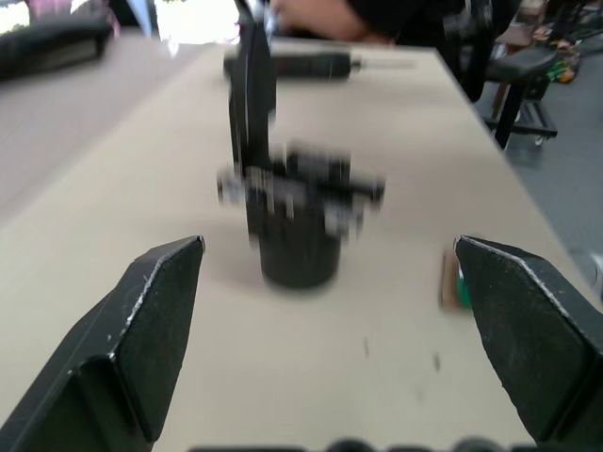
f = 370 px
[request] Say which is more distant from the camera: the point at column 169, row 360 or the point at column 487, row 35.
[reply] point at column 487, row 35
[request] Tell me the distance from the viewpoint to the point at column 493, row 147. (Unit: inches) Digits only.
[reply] 15.1
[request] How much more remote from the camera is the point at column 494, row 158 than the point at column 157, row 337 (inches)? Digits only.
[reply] 11.5
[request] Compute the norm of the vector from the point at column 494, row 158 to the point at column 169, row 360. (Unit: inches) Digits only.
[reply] 14.6
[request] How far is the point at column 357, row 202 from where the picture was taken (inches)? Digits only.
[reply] 7.3
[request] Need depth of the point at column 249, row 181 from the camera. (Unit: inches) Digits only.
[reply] 7.6
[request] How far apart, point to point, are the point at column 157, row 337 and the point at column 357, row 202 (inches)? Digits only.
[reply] 5.1
